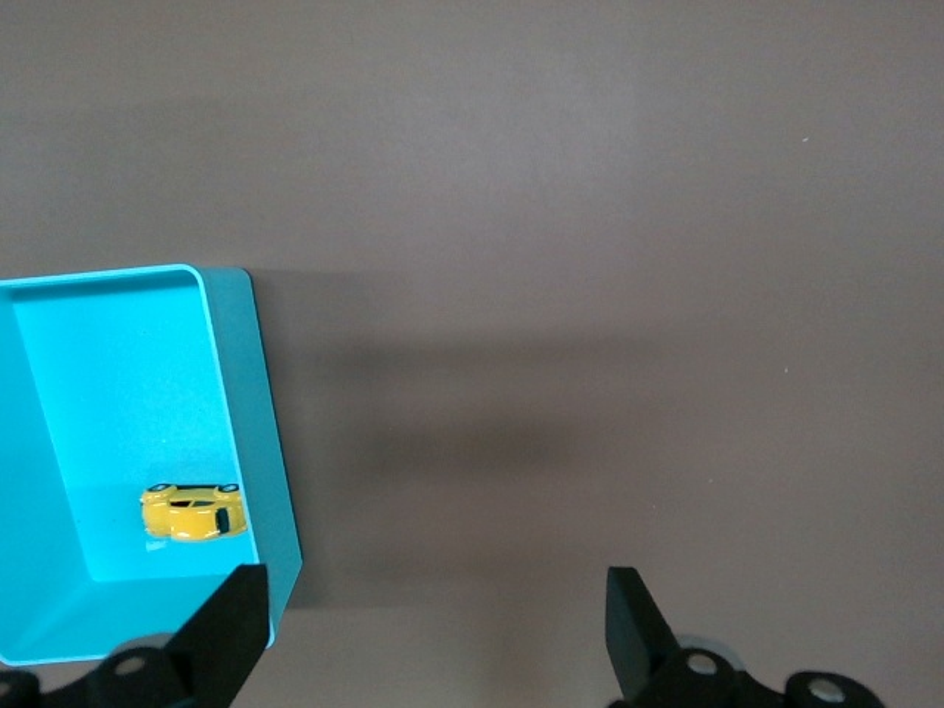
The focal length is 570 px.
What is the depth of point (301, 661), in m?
0.596
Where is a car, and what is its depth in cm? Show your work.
Pixel: (193, 514)
Edge pixels: (193, 486), (193, 540)
Size in the image = 540 - 486 = 54 px
Physical size ≈ 5.0 cm
Depth = focal length × physical size / size in the image = 570 × 5.0 / 54 = 52.8 cm
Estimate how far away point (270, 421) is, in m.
0.511
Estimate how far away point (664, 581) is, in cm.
55.8
